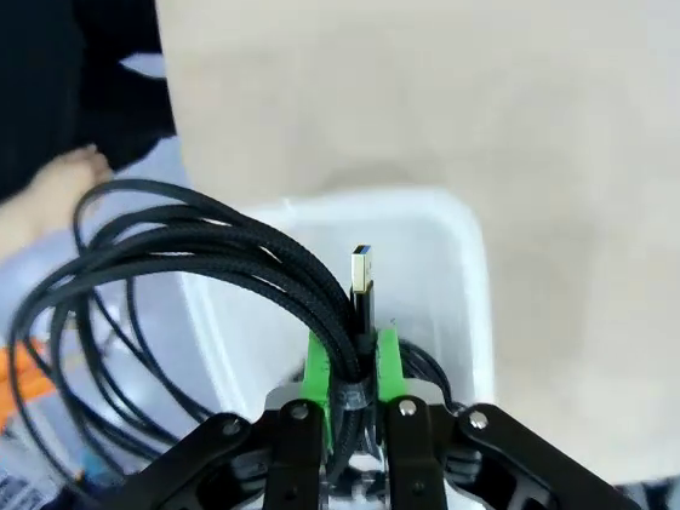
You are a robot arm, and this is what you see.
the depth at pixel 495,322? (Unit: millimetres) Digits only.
376
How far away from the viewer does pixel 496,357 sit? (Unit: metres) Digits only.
0.390
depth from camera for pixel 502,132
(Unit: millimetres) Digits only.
312
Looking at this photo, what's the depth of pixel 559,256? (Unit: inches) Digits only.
13.2
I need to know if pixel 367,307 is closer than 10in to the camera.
Yes
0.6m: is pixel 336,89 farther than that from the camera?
No
